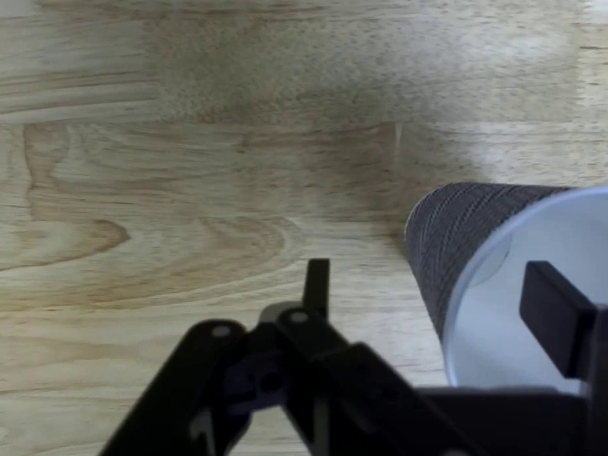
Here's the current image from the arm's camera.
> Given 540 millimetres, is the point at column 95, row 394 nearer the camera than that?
yep
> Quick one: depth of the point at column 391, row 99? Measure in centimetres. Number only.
25.4
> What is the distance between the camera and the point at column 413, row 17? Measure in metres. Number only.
0.245
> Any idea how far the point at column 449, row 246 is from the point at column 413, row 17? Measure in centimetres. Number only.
14.5
